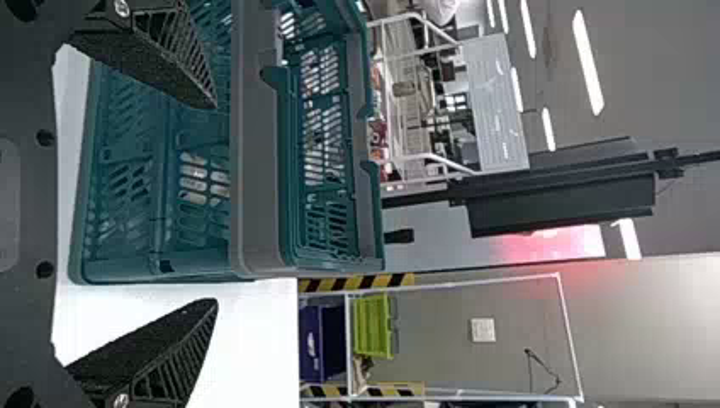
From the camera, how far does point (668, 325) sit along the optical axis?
72.64 inches

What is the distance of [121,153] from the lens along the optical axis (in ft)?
1.255

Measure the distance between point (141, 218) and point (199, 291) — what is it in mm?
194

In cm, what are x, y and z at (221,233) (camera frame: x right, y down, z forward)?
(-13.2, 2.9, 33.7)

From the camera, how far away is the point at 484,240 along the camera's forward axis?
223.8cm

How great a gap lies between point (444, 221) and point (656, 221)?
2.032 meters

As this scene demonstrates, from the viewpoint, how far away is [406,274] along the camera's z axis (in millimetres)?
2335

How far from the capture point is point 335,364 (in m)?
1.990

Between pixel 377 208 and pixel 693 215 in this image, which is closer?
pixel 377 208

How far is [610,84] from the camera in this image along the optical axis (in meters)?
3.935

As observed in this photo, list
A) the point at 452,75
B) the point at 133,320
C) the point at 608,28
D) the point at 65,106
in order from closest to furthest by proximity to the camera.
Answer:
the point at 65,106, the point at 133,320, the point at 608,28, the point at 452,75

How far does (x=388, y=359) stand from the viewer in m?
2.239

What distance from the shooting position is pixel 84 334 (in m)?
0.371

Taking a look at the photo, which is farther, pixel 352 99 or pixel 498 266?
pixel 498 266

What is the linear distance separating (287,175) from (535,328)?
2.105 metres

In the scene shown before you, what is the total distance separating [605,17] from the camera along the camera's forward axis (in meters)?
3.970

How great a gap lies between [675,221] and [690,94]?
0.988 metres

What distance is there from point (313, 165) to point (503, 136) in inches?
47.27

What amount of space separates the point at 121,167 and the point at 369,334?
1.789 meters

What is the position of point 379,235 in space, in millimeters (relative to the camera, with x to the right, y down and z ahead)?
(22, 52, 585)

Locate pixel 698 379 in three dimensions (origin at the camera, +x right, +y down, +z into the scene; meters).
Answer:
(1.600, 0.852, 1.764)

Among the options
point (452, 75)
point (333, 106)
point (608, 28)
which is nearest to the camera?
point (333, 106)
